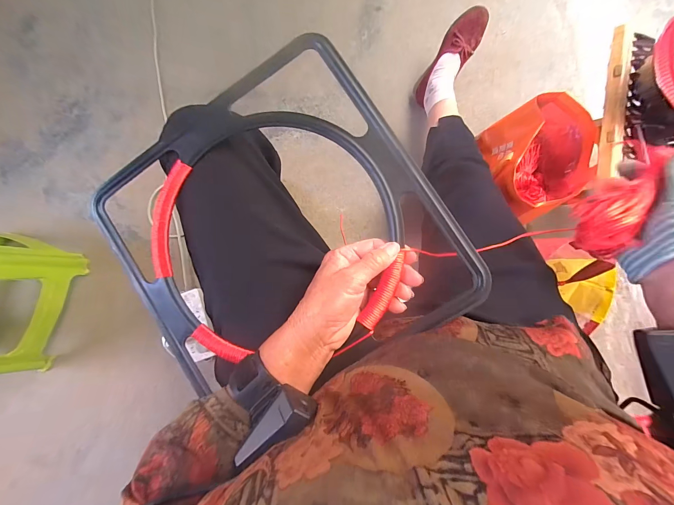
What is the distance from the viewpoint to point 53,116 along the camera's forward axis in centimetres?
91.6

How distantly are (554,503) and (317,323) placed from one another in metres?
0.178

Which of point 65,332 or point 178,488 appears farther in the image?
point 65,332

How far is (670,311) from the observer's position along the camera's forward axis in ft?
0.953

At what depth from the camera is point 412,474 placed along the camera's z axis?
0.493 ft

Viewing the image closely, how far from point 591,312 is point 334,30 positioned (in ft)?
3.352

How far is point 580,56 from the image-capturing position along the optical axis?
87.5 cm

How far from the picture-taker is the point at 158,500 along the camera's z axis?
237 millimetres

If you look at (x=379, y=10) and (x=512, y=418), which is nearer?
(x=512, y=418)

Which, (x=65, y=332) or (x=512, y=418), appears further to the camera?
(x=65, y=332)

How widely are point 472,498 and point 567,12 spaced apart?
4.324ft

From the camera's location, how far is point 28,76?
0.990 meters

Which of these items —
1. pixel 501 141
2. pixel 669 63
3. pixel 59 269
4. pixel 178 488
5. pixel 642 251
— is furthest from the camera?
pixel 59 269

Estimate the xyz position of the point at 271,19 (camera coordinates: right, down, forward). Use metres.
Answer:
(-0.212, -0.752, 0.949)

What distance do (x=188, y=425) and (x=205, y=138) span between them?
284 mm

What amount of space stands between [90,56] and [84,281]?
2.386ft

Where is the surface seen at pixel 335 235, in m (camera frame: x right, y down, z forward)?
(-0.005, -0.048, 0.852)

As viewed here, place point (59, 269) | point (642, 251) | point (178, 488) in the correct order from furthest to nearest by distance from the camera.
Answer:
point (59, 269)
point (642, 251)
point (178, 488)

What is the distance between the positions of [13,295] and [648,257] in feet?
5.106

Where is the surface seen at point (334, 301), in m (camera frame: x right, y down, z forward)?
(-0.002, 0.043, 0.257)

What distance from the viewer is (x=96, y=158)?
98.0 centimetres

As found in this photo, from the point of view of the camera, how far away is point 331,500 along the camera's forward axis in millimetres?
148

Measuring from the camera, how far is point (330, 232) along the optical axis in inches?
33.60
